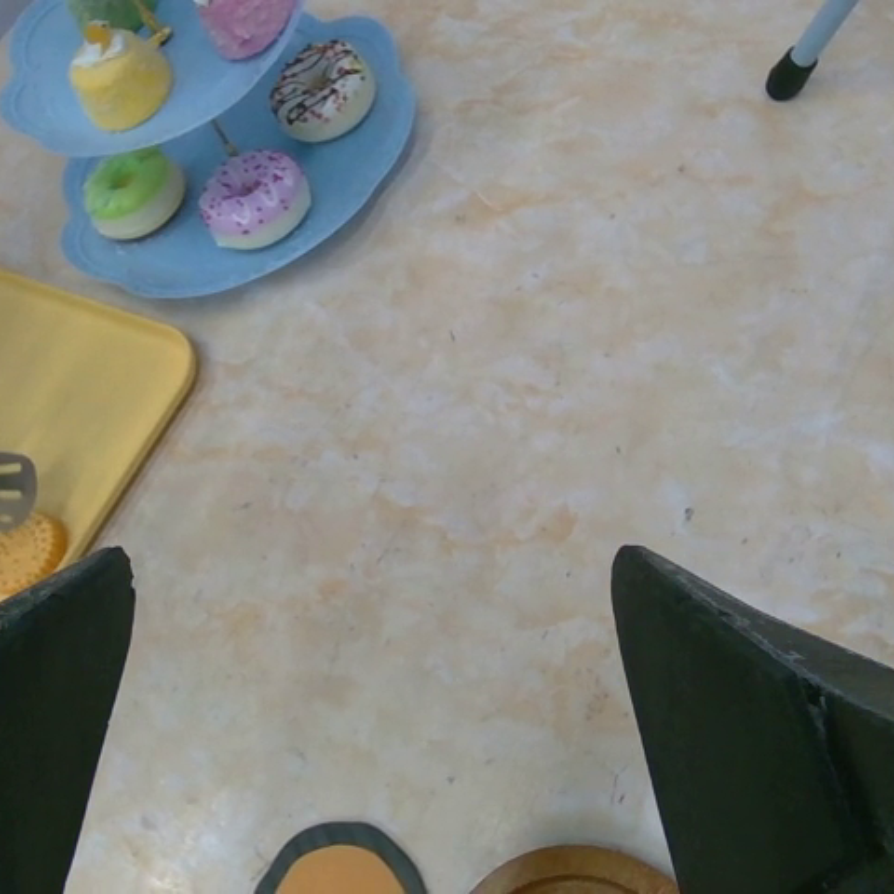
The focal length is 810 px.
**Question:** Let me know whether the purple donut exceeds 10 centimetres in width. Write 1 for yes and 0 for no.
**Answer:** 0

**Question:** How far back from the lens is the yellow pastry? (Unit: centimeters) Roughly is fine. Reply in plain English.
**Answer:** The camera is 43 centimetres from the yellow pastry.

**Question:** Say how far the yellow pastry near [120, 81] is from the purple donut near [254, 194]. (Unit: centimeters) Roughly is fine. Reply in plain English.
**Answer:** Roughly 9 centimetres in a straight line.

